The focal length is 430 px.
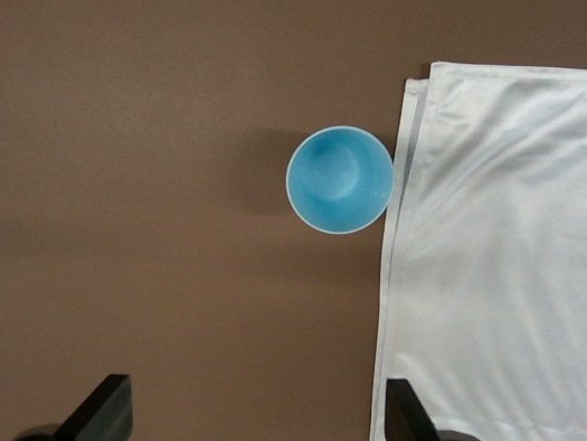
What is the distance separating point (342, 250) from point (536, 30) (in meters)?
0.25

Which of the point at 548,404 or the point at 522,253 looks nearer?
the point at 522,253

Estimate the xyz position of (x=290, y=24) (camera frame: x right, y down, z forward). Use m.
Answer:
(-0.003, -0.164, 0.367)

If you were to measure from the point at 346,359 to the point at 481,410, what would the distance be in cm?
15.0

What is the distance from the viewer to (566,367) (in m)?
0.43

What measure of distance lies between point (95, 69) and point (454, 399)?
458 mm

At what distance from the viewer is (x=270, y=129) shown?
383 mm

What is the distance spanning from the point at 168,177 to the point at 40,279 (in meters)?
0.16

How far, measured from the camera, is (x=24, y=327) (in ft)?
1.36

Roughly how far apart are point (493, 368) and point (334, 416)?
16.6cm

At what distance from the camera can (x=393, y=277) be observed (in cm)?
40.8

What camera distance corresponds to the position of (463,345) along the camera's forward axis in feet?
1.38

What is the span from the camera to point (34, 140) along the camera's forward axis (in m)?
0.38

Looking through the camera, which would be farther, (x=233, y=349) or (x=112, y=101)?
(x=233, y=349)

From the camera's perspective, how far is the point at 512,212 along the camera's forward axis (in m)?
0.40

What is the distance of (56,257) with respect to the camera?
1.318 feet

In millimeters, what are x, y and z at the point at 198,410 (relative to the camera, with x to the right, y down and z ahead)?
(-97, 194, 433)

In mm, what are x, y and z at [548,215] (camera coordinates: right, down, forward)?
(233, -4, 397)

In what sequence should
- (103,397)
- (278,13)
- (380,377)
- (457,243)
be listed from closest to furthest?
1. (103,397)
2. (278,13)
3. (457,243)
4. (380,377)

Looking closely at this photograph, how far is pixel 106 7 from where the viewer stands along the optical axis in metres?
0.36

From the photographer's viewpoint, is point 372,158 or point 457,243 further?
point 457,243

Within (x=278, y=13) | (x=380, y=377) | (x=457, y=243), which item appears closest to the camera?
(x=278, y=13)

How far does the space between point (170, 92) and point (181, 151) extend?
0.05m
